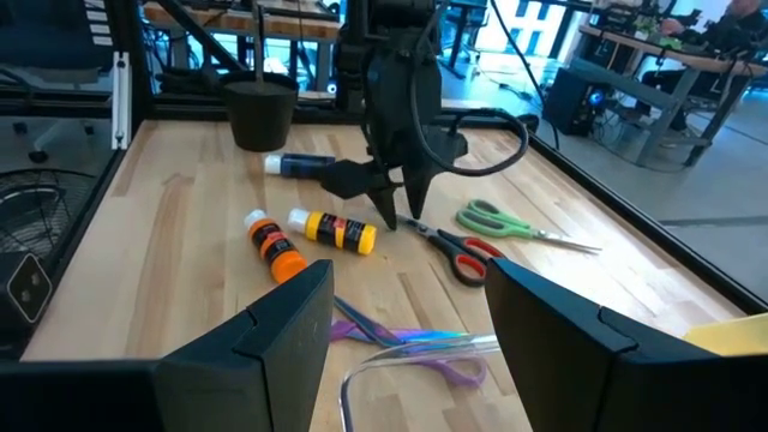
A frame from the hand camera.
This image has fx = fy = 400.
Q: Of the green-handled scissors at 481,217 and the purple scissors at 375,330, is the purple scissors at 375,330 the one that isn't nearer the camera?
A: No.
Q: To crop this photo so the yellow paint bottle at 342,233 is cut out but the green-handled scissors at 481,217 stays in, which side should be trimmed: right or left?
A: Left.
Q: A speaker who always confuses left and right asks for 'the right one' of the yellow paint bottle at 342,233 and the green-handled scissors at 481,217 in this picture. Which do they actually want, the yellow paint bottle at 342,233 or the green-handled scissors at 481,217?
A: The yellow paint bottle.
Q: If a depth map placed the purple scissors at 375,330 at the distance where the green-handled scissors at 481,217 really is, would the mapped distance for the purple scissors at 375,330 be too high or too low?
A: Too high.
